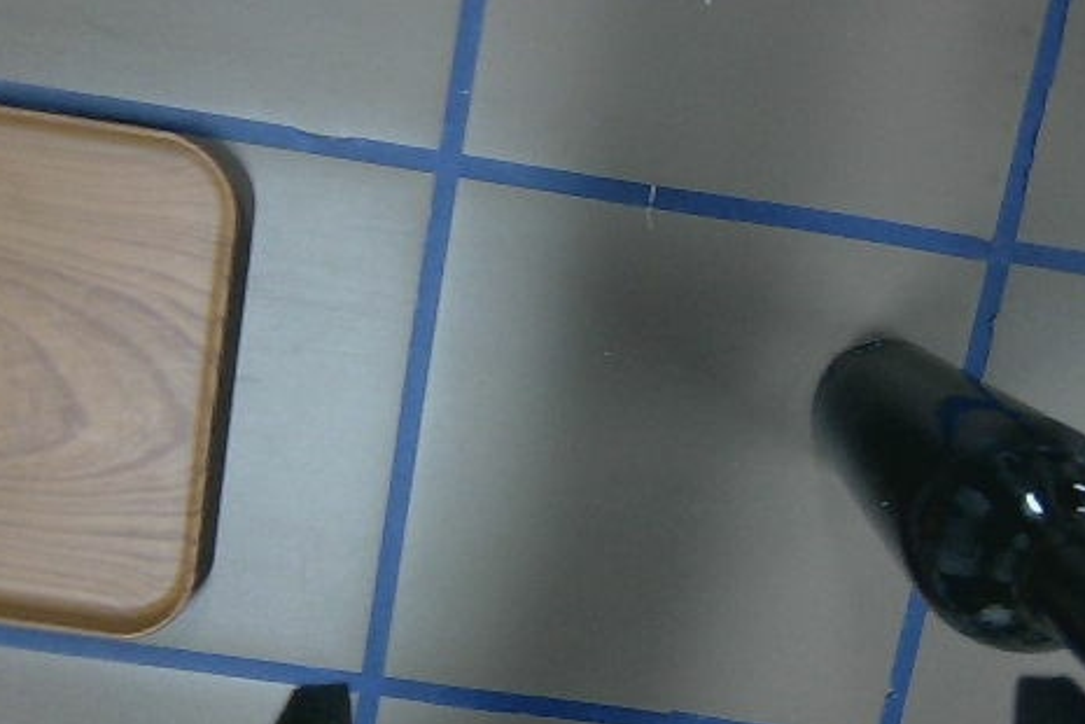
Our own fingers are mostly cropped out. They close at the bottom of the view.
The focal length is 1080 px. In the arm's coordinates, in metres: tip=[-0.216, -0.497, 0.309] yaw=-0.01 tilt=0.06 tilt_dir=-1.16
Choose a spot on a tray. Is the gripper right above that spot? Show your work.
Tray: at (43, 265)
Going straight down, the gripper lands at: (602, 332)
Gap right in the image ≈ -0.235 m
Gap up in the image ≈ 0.034 m
Image right, in the arm's axes = (cos(yaw), sin(yaw)) = (cos(-0.01), sin(-0.01)) = (1.000, -0.010)
Image up, in the arm's axes = (-sin(yaw), cos(yaw)) = (0.010, 1.000)
Move = gap right × image right + gap up × image up = -0.235 × (1.000, -0.010) + 0.034 × (0.010, 1.000) = (-0.235, 0.036) m
Goal = tip + move = (-0.216, -0.497) + (-0.235, 0.036) = (-0.451, -0.461) m
Distance to move = √((-0.235)² + 0.036²) = 0.238 m
Lined up (within 0.02 m)? 0.238 ≥ 0.02, so no
